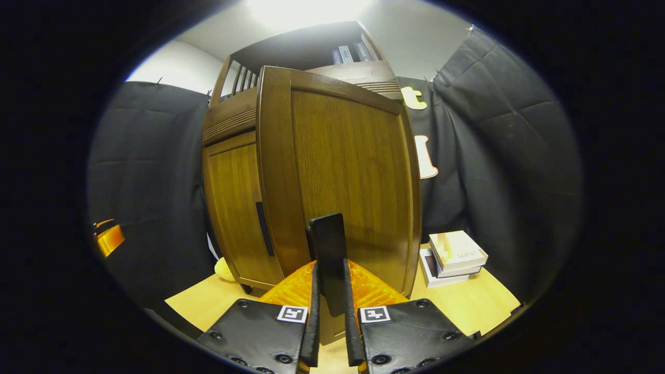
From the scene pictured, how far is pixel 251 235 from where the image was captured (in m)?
0.376

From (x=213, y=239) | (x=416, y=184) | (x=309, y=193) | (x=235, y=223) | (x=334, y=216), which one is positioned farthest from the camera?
(x=213, y=239)

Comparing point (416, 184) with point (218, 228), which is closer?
point (416, 184)

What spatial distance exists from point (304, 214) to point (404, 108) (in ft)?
0.984

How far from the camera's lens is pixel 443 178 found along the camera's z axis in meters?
0.937

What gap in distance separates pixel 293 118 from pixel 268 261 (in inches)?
15.50

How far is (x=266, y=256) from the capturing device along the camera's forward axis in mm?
379

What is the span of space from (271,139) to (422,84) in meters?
1.473

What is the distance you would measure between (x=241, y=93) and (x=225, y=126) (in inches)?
4.60

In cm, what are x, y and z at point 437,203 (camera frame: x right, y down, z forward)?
(68.5, 9.8, 95.8)

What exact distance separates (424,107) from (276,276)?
1.394m

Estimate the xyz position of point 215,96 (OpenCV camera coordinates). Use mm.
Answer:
(-412, -374, 378)

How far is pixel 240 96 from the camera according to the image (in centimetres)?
33.8

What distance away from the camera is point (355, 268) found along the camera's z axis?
0.124 metres

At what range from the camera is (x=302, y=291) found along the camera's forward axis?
0.291ft

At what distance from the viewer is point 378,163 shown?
239 mm

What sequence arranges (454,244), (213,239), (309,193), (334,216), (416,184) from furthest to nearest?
(213,239) → (454,244) → (416,184) → (309,193) → (334,216)

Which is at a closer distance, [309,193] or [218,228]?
[309,193]

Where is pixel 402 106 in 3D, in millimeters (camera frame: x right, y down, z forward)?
(138, -194, 277)

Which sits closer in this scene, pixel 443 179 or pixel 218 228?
pixel 218 228

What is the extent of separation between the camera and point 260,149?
0.140 m

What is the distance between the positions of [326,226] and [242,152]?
1.093 feet

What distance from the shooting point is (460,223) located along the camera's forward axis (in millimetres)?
857
